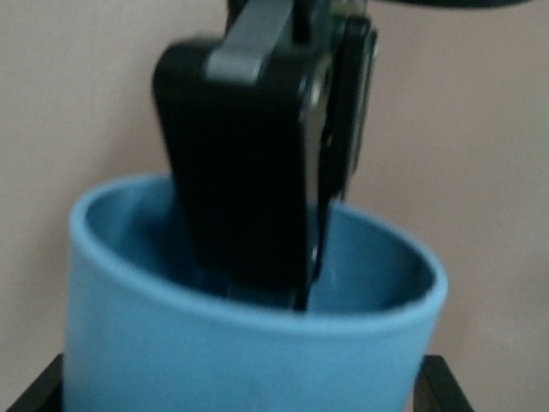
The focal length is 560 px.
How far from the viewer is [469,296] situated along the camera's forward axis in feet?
1.860

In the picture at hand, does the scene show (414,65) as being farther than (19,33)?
Yes

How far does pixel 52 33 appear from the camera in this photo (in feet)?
1.513

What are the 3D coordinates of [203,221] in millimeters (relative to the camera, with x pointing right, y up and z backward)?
(-17, -4, -136)

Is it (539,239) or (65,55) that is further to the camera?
(539,239)

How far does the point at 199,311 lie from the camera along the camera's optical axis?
9.9 cm

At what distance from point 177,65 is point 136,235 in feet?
0.191

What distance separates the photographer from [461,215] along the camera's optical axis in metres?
0.568

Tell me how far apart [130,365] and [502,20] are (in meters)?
0.583

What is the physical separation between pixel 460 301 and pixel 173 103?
510 millimetres

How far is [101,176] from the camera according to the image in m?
0.470

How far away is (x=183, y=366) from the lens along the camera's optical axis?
0.103 metres

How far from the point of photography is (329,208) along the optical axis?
155 millimetres

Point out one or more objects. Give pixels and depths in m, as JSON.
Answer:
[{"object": "cup", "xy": [241, 404], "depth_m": 0.104}]

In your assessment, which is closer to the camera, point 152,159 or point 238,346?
point 238,346

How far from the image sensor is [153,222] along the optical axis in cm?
15.7

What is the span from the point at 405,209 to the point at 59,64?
0.342 m

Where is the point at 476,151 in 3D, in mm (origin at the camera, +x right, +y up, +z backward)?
(211, 57, -576)
